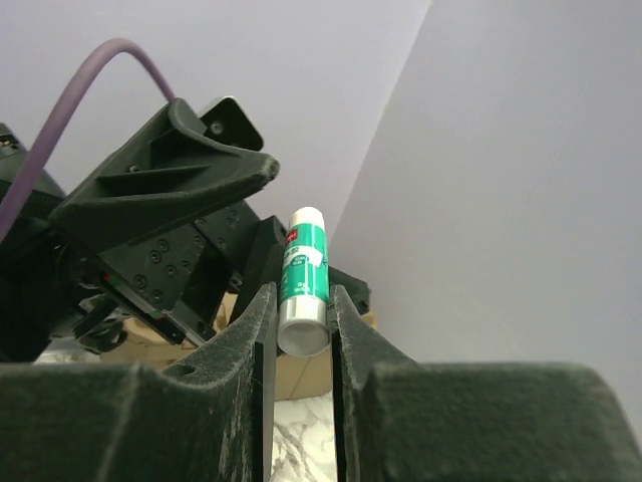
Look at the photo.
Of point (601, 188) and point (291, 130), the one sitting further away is point (291, 130).
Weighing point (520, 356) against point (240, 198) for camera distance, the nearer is point (240, 198).
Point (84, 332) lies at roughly 8.8 inches from the camera.
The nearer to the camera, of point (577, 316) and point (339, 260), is point (577, 316).
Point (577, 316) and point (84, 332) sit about 24.6 inches from each other.
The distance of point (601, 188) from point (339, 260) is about 21.2 inches.
